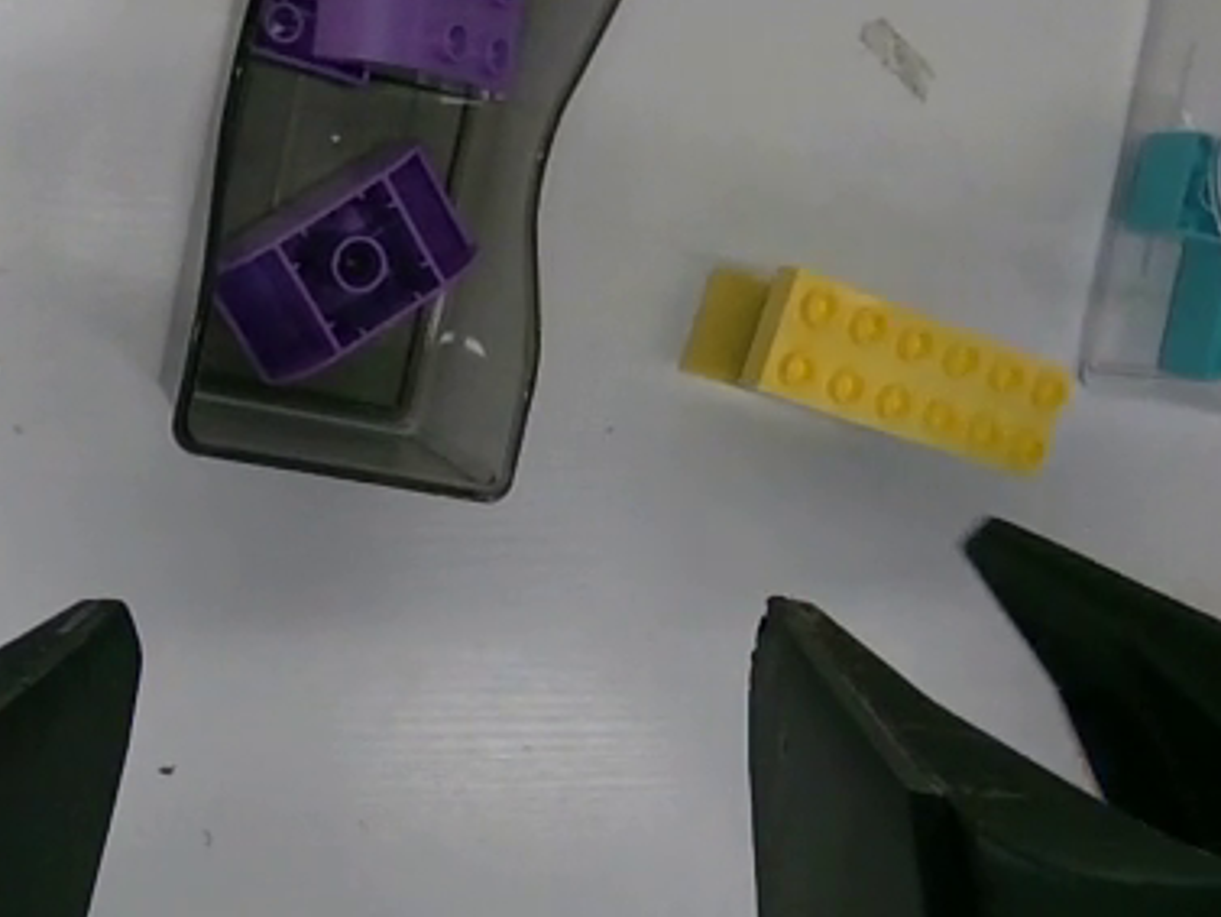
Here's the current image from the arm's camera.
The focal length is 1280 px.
Suppose a gust pushed the purple brick @ column 370, row 241 rightward in the camera's view. Would that bring it nearer to the yellow brick @ column 840, row 351 side to side? Answer in JSON. Answer: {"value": "yes"}
With sorted(objs, key=lambda o: o.x), would the purple brick @ column 370, row 241 appear after or before a detection at the image's centre column? Answer in JSON. Answer: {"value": "before"}
